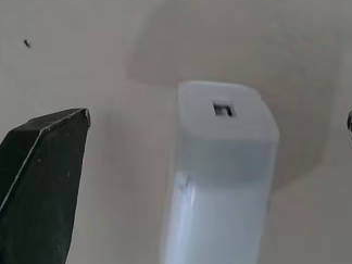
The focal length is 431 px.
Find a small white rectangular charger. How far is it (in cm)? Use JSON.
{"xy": [217, 195], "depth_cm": 9.8}
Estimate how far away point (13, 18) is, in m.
0.112
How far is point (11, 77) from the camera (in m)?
0.117
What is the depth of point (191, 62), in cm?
11.9
